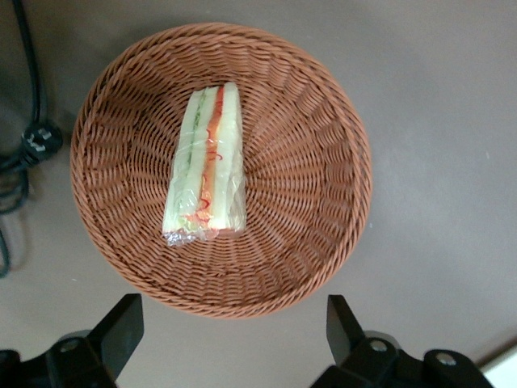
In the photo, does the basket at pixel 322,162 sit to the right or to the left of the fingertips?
Right

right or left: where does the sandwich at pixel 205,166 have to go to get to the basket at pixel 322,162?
Right

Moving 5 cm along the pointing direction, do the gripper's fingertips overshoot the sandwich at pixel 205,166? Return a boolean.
False

